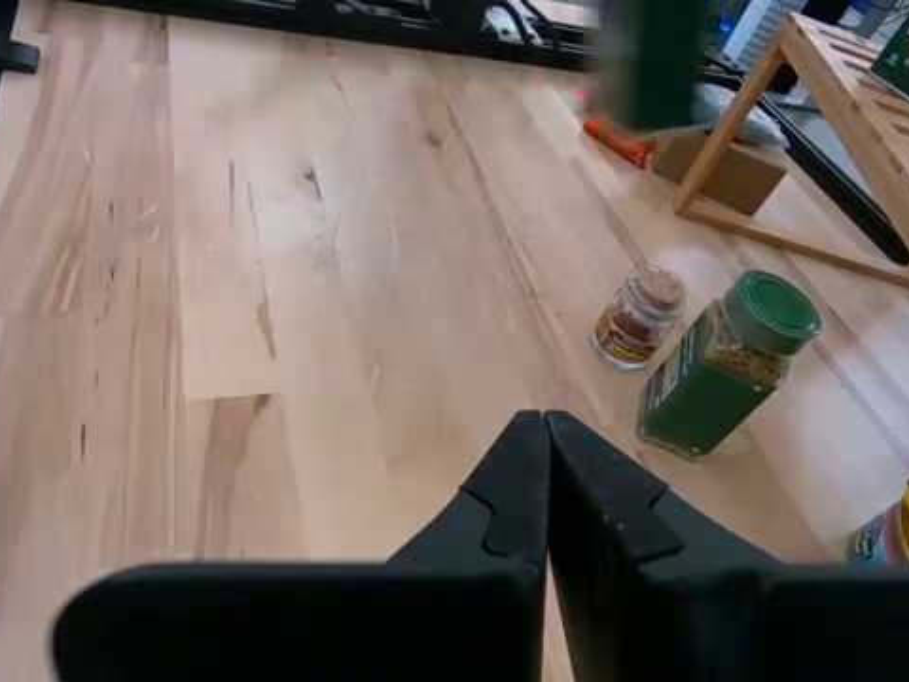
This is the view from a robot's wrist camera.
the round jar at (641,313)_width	39 mm
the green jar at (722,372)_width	49 mm
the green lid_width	42 mm
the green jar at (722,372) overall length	111 mm
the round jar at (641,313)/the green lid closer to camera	the green lid
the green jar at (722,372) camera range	302 mm
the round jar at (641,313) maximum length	64 mm
